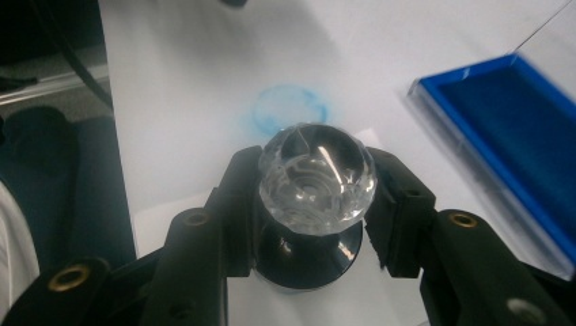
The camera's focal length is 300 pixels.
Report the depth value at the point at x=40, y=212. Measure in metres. Roughly 0.197 metres
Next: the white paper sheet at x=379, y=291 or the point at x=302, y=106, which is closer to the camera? The white paper sheet at x=379, y=291
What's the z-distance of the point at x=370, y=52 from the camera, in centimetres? Roughly 22.9 centimetres
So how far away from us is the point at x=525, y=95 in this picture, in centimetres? Roughly 19.1 centimetres
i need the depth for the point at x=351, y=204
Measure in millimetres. Roughly 82 millimetres
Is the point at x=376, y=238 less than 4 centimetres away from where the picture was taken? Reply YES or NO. NO
